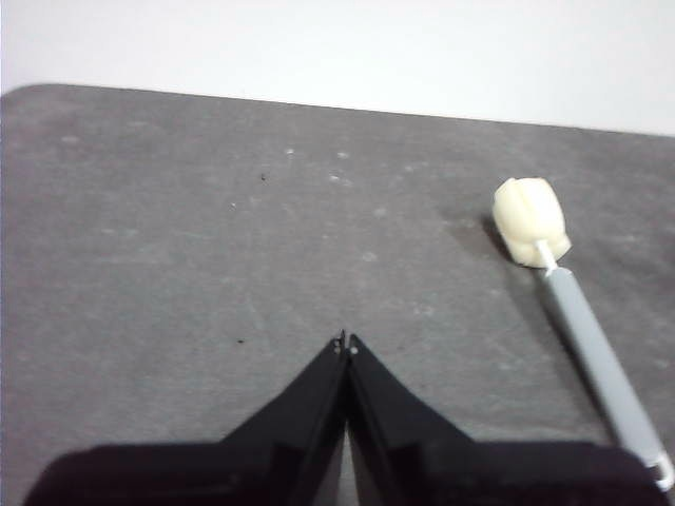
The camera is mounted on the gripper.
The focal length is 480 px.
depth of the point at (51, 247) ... 36 cm
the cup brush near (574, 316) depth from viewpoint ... 32 cm
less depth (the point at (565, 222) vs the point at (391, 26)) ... the point at (565, 222)
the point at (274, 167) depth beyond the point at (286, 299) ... 19 cm
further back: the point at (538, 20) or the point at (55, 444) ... the point at (538, 20)
